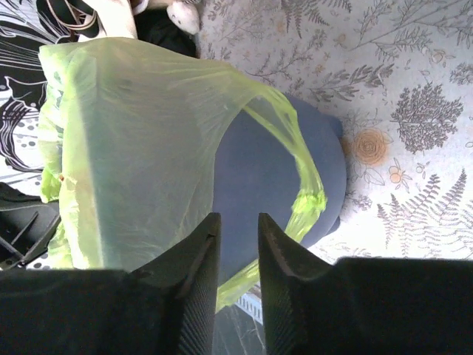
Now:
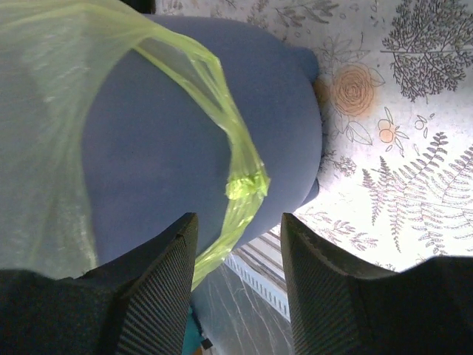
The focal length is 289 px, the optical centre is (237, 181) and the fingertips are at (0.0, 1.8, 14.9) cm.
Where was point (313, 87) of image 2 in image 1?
[340, 143]
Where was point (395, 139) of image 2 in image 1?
[402, 180]
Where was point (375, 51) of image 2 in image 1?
[386, 120]
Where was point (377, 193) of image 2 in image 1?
[389, 222]
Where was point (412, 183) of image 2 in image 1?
[416, 212]
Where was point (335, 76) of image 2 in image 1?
[355, 136]
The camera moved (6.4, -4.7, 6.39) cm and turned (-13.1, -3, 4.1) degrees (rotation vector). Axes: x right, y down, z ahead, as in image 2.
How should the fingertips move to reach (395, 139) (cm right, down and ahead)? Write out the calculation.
Same point in image 1: (402, 180)
Lens distortion: small
Corrected for the turn = (402, 180) rotated by (13.1, 3, -4.1) degrees = (426, 98)
Parallax in y = 98 - 139 = -41 px
Pixels from centre = 98 - 181 = -83 px
Depth = (focal length × move down - pixels from centre × move ahead) / parallax = (289 × (-4.7) - (-83) × 6.39) / (-41) = (-1358.3 - (-530.37)) / (-41) = -827.93 / (-41) = 20.2 cm
Right of the camera ≈ 11.2 cm
Down from the camera ≈ -3.0 cm
Offset = (right, down, depth) - fingertips = (11.2, -3.0, 20.2) - (0.0, 1.8, 14.9) = (11.2, -4.8, 5.3) cm
If I closed now, would that point be between the fingertips? no
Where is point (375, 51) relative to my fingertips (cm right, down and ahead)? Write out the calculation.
Same point in image 1: (386, 120)
Lens distortion: small
Corrected for the turn = (386, 120) rotated by (13.1, 3, -4.1) degrees = (412, 30)
Parallax in x = 412 - 375 = 37 px
Pixels from centre = 412 - 237 = 175 px
Depth = (focal length × move right - pixels from centre × move ahead) / parallax = (289 × 6.4 - 175 × 6.39) / 37 = (1849.6 - 1118.25) / 37 = 731.35 / 37 = 19.8 cm
Right of the camera ≈ 9.6 cm
Down from the camera ≈ -9.0 cm
Offset = (right, down, depth) - fingertips = (9.6, -9.0, 19.8) - (0.0, 1.8, 14.9) = (9.6, -10.8, 4.9) cm
If I closed now, would that point be between the fingertips? no
